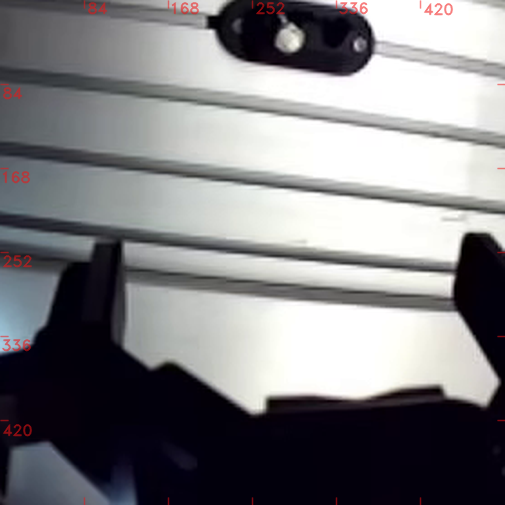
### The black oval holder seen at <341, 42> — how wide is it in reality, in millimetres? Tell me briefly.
That'd be about 46 mm.

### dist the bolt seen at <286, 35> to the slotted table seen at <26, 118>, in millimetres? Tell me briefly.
Roughly 181 mm.

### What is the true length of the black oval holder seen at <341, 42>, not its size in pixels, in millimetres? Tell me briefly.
Probably 110 mm.

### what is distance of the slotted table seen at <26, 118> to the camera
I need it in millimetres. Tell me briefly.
Estimated at 459 mm.

